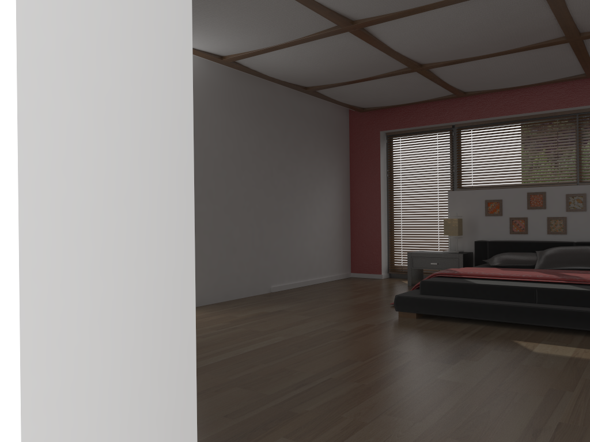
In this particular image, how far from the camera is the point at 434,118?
6.80 metres

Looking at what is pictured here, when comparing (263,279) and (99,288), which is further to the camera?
(263,279)

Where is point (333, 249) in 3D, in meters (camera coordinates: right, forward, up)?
(0.54, 7.15, -0.40)

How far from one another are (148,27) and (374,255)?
6.94m

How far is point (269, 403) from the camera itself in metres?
2.34

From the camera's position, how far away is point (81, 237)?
0.48 m

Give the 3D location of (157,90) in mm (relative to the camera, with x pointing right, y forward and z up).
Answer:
(-149, 551, 141)

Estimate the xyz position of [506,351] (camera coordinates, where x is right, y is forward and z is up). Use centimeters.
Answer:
(132, 320, -82)

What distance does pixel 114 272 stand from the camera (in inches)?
20.0

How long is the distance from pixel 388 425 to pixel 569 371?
1315 mm

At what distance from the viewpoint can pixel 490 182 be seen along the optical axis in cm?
658

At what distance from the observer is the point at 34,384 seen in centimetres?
44

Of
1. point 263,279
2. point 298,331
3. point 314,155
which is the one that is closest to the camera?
point 298,331

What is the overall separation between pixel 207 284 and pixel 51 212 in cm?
480

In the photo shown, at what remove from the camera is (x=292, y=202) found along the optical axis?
20.9ft

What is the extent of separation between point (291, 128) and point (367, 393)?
14.5 feet

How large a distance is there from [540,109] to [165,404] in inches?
254

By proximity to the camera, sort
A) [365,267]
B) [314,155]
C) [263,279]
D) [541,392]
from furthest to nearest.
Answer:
[365,267] → [314,155] → [263,279] → [541,392]

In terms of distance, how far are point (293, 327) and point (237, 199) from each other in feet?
6.50

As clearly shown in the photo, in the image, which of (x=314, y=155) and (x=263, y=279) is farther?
(x=314, y=155)

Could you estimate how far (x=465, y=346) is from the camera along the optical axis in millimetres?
3339

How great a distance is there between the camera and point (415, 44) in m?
4.37

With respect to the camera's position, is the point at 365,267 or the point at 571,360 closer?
the point at 571,360
